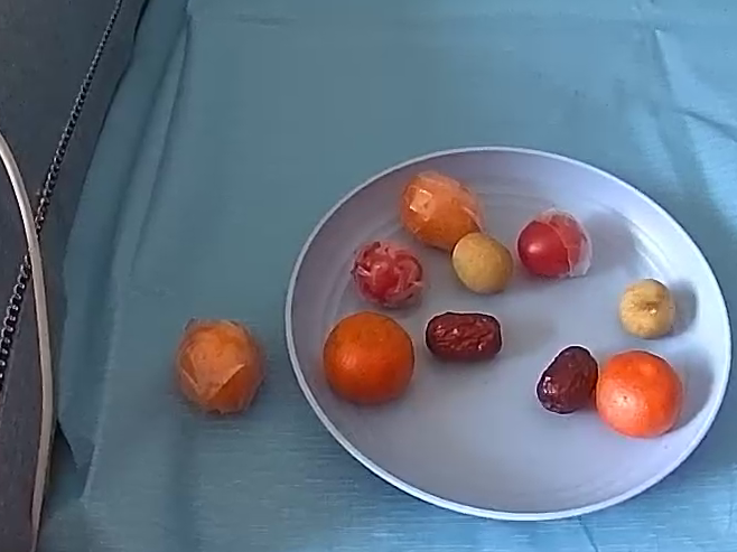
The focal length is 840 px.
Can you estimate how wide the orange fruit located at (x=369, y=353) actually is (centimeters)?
Around 3.8 cm across.
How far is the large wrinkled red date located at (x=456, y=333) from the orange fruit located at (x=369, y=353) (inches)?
approx 1.7 in
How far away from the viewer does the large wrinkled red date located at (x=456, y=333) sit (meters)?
Roughly 0.350 m.
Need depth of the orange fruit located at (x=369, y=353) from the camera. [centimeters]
Depth: 33.7 cm.
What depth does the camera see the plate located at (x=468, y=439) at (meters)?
About 0.340 m from the camera.
